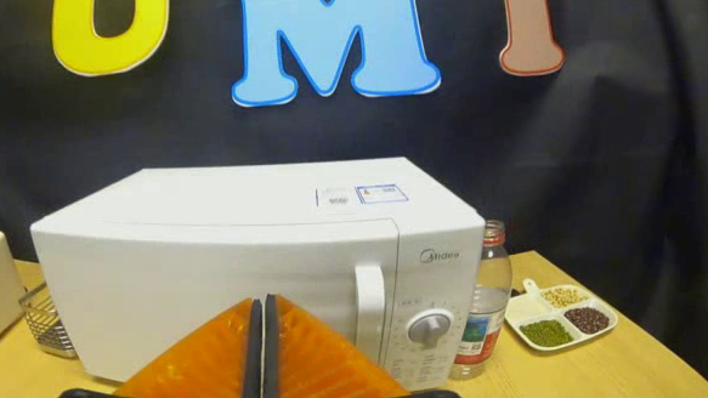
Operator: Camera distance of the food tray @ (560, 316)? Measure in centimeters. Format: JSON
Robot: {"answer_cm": 48.9}
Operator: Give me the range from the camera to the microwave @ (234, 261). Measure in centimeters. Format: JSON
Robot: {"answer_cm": 29.5}
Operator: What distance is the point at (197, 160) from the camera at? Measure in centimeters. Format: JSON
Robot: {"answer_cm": 63.3}
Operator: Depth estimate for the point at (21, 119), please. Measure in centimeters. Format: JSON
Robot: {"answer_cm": 57.6}
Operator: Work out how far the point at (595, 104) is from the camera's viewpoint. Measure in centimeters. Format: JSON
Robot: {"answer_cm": 62.5}
